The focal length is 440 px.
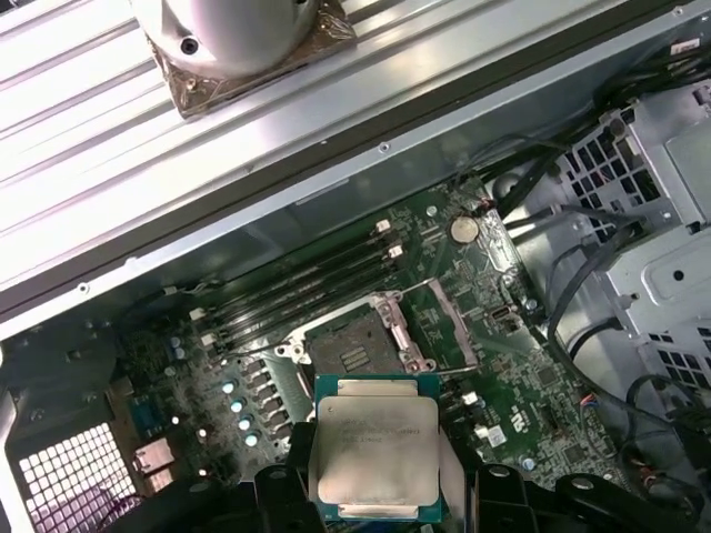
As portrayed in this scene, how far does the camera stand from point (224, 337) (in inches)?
12.73

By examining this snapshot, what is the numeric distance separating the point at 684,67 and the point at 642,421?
23.5cm

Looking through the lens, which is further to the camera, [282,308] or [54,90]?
[54,90]

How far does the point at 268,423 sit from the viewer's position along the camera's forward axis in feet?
1.051

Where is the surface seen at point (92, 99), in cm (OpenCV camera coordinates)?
(-22.0, -14.6, 36.9)

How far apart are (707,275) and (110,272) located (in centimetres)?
30.4

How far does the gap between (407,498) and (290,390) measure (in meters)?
0.181

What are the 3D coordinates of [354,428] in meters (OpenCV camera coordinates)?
(0.001, 0.055, 0.156)

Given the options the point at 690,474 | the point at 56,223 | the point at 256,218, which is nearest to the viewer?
the point at 256,218

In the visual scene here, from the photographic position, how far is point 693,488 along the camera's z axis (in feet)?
0.967

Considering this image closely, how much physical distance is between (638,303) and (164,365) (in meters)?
0.314

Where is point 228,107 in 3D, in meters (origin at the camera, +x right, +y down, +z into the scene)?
(-0.103, -0.136, 0.364)

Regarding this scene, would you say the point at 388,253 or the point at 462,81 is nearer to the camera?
the point at 462,81

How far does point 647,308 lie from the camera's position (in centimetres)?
24.2

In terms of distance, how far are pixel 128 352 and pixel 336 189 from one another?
0.695 ft

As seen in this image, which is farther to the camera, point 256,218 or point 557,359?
point 557,359

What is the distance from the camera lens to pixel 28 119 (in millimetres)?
368

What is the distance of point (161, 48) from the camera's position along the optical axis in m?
0.339

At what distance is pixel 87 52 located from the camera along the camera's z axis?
0.372 meters

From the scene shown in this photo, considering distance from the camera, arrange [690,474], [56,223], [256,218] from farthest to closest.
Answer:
1. [56,223]
2. [690,474]
3. [256,218]

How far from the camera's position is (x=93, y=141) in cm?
36.6

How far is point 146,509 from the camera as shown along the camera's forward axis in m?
0.097

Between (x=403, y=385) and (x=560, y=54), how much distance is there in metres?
0.151
